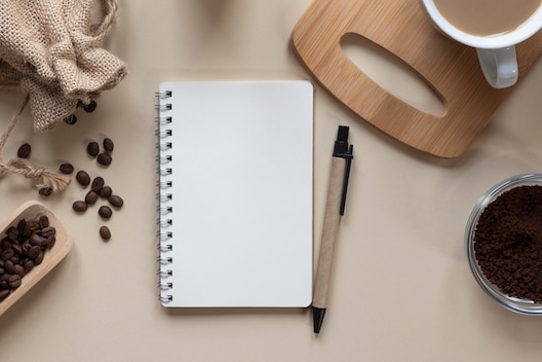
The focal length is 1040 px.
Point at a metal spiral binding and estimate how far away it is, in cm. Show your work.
Pixel: (164, 195)
Edge pixels: (162, 93), (164, 302)
Size in pixels = √((164 − 162)² + (302 − 93)²) = 209 px
Real size ≈ 14.0 cm
Distance from the camera = focal length × real size / size in pixels = 1040 × 14.0 / 209 = 69.7 cm
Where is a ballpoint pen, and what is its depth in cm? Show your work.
Pixel: (331, 222)
Edge pixels: (314, 331), (345, 128)
Size in pixels = √((345 − 314)² + (331 − 128)²) = 205 px
Real size ≈ 13.6 cm
Distance from the camera = focal length × real size / size in pixels = 1040 × 13.6 / 205 = 69.0 cm
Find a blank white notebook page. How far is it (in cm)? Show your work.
Pixel: (237, 193)
Edge pixels: (237, 82), (237, 306)
Size in pixels = 306 − 82 = 224 px
Real size ≈ 14.9 cm
Distance from the camera = focal length × real size / size in pixels = 1040 × 14.9 / 224 = 69.2 cm
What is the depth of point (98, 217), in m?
0.698
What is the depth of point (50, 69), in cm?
64.9
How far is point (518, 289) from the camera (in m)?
0.670
